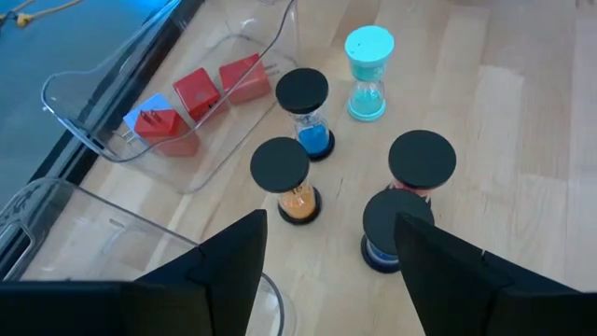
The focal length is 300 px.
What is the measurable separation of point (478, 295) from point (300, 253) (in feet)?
0.813

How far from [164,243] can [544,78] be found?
1.520ft

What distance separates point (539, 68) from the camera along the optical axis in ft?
1.135

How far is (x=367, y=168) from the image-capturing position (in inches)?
12.91

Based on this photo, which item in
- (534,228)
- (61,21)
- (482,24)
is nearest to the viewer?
(534,228)

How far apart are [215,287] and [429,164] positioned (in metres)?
0.190

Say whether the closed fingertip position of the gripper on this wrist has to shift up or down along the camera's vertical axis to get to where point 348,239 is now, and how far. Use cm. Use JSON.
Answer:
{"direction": "down", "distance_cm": 4.8}

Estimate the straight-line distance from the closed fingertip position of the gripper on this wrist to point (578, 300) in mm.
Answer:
73

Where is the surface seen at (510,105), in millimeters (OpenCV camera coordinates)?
(232, -72, 331)

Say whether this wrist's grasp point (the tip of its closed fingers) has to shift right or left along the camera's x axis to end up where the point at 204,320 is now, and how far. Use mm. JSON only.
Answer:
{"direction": "left", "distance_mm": 28}

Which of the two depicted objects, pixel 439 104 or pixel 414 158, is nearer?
pixel 414 158

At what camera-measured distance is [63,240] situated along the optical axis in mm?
348

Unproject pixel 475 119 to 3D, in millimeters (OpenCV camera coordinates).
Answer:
(192, -58, 332)

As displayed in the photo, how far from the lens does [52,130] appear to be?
5.269ft

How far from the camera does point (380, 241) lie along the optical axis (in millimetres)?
199

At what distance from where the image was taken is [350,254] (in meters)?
0.292

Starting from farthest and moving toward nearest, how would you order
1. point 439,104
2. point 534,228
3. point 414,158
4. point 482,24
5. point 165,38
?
point 165,38 > point 482,24 > point 439,104 > point 534,228 > point 414,158

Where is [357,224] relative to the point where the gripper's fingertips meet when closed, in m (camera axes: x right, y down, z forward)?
(0.047, 0.034, 0.194)

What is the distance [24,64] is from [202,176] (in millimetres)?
2350

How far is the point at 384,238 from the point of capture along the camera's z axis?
19.9 centimetres

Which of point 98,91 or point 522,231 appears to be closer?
point 522,231

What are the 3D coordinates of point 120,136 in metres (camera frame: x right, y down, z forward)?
(-0.240, -0.046, 0.399)

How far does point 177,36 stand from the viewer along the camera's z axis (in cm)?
47.2

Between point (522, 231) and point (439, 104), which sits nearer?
point (522, 231)

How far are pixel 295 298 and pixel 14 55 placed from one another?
2.657 meters

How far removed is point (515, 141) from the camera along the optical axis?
0.313 meters

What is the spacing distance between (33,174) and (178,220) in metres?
1.665
